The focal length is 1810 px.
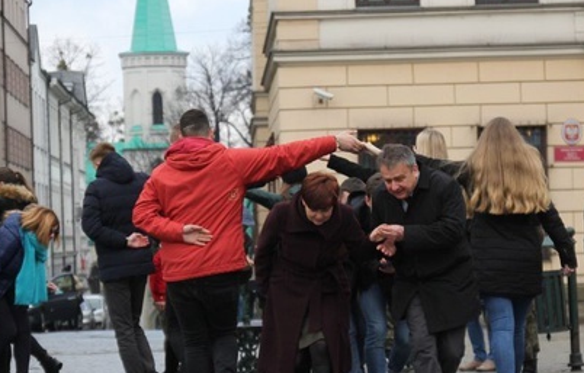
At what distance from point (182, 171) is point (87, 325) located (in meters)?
42.8

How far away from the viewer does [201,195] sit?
11.4 meters

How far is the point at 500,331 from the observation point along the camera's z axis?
11444mm

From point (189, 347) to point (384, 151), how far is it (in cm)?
179

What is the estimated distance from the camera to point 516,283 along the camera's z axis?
1158 centimetres

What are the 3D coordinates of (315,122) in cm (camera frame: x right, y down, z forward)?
(40, -107, 3020)

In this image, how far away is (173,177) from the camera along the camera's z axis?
11.5 m

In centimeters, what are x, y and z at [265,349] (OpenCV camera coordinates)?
(-17, 102, 1131)

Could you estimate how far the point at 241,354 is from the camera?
51.7ft

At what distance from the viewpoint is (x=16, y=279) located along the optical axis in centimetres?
1424

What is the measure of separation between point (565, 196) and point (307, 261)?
64.4 feet

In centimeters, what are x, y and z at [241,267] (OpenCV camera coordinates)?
(-32, 52, 1146)

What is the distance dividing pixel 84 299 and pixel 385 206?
147ft

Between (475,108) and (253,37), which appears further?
(253,37)

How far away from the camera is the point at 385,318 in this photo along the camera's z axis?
42.7ft

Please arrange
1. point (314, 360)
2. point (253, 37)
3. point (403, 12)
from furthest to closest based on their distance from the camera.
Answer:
point (253, 37) > point (403, 12) > point (314, 360)

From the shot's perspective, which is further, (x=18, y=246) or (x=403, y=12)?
(x=403, y=12)

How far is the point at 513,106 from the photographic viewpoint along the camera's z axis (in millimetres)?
30311

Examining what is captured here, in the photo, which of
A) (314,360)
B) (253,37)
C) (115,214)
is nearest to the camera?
(314,360)

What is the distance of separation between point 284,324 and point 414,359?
827 mm

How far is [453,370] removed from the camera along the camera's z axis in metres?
11.4

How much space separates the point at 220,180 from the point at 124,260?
223 cm

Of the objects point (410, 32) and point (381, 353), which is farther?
point (410, 32)
